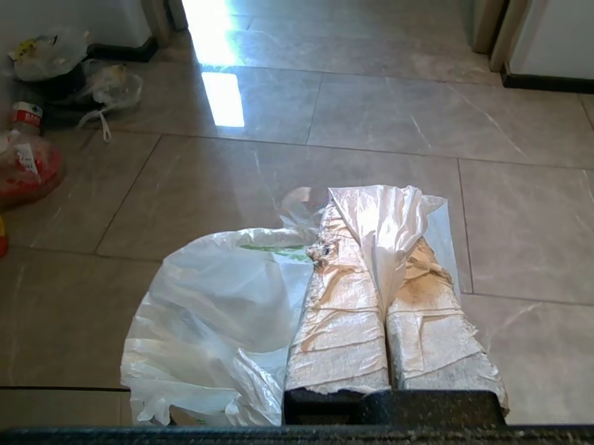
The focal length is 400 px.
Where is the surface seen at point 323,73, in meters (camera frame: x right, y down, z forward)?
(0.091, -0.500, 1.345)

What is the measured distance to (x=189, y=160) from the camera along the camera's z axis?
1106mm

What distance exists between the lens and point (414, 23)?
1.548 metres

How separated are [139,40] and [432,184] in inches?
42.85

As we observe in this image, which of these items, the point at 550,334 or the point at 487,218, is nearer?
the point at 550,334

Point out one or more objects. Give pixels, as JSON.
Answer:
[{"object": "trash bag", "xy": [216, 309]}]

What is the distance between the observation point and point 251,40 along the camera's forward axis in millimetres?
1504

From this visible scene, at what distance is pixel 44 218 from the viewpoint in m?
1.001

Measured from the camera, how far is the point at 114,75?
46.71 inches

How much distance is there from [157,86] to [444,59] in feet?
3.207

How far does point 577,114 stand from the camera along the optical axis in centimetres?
115.6

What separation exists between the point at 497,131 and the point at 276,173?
25.71 inches

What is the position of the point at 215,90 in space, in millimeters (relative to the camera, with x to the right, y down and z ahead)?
(-257, -421, 1306)

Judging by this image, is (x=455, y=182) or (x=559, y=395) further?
(x=455, y=182)

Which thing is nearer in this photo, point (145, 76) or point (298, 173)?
point (298, 173)

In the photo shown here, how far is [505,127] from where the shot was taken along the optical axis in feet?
3.707

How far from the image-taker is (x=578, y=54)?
1.141 metres

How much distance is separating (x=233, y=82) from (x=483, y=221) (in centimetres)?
89.5
